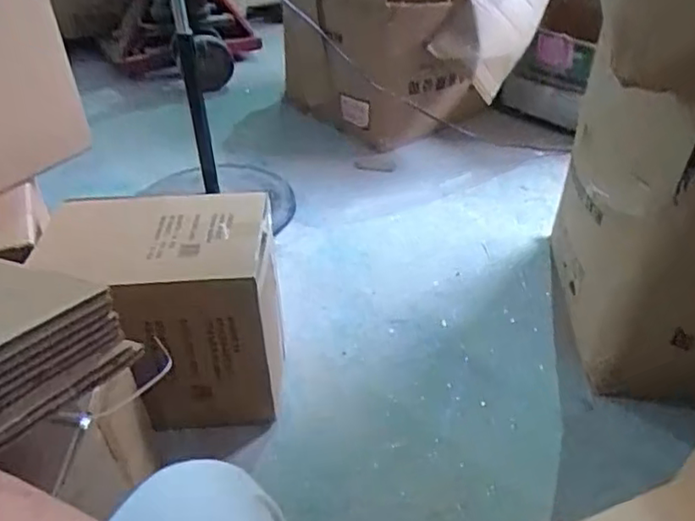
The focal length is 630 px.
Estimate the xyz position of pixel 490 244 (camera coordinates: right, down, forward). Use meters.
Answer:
(0.343, -0.037, 1.491)

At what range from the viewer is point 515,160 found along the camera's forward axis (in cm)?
176.5

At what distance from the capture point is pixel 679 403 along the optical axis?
1.031m

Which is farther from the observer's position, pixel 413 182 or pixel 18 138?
pixel 413 182

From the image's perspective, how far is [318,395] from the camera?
1.162 meters

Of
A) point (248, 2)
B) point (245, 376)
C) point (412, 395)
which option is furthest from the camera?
point (248, 2)

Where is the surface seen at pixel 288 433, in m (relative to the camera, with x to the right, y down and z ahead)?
(-0.101, 0.301, 1.122)

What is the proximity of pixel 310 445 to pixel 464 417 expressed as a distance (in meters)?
0.271

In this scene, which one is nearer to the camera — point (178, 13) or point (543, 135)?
point (178, 13)

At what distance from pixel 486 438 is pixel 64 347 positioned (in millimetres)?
687

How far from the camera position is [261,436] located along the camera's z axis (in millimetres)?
1117

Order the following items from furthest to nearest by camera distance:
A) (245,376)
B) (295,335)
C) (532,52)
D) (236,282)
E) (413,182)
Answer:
(532,52), (413,182), (295,335), (245,376), (236,282)

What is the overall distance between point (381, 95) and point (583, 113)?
75.2 cm

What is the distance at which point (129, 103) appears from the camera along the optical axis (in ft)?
6.268

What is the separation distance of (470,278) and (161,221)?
67.4 centimetres

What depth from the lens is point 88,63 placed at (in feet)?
6.545

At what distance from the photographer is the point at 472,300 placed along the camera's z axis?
4.375 feet

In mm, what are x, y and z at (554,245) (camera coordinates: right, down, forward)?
(466, -33, 1394)

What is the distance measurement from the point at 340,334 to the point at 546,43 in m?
1.305

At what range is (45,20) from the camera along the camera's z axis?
3.432 feet

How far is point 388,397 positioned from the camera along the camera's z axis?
3.757ft

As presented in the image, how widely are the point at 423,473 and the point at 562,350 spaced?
15.08 inches

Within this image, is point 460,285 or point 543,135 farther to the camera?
point 543,135
